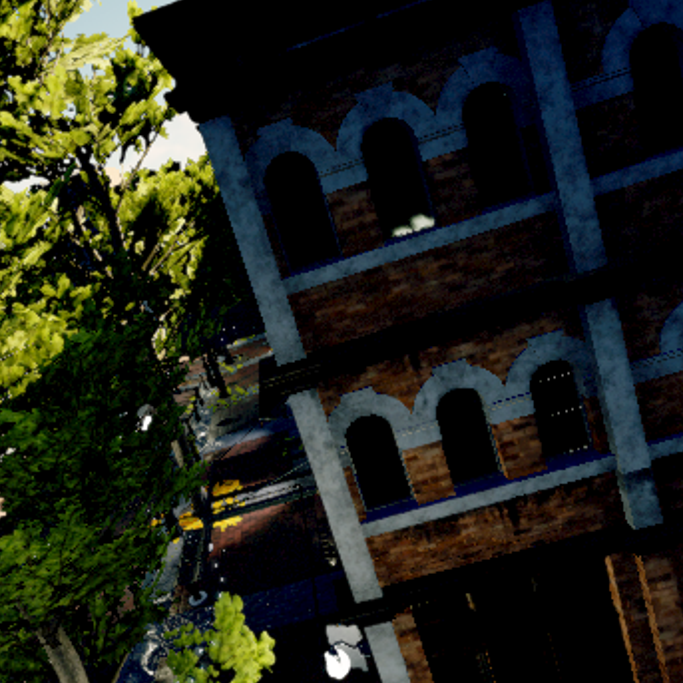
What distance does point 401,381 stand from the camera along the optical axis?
6816 millimetres

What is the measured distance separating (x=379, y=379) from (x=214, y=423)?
19.0 metres

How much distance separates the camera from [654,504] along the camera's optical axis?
23.9 feet

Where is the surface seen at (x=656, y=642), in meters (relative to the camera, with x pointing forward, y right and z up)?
(7.83, 3.39, -3.33)

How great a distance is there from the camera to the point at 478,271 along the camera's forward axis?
6.65 m

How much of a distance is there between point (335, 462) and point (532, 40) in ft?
14.4

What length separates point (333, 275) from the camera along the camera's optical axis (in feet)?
21.0

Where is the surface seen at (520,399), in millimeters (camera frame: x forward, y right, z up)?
(6982, 1777, -589)

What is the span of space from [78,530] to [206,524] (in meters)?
5.92

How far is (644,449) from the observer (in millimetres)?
7136

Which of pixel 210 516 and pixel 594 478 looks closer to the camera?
pixel 594 478

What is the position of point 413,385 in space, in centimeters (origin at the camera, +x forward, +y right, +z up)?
(684, 69, -45)

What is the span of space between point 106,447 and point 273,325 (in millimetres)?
2092

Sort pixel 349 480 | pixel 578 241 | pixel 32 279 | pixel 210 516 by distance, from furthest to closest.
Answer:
pixel 32 279 > pixel 210 516 > pixel 349 480 > pixel 578 241

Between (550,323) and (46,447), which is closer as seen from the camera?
(46,447)

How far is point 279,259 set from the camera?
6362 millimetres

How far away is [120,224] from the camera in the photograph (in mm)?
15161

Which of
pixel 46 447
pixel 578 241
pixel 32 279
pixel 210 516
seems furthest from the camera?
pixel 32 279

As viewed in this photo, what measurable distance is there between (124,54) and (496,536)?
13.1 m

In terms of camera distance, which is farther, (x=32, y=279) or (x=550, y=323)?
(x=32, y=279)

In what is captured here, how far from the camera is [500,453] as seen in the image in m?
7.17

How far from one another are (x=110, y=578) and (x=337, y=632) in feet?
18.9

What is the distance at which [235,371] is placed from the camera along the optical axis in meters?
31.3
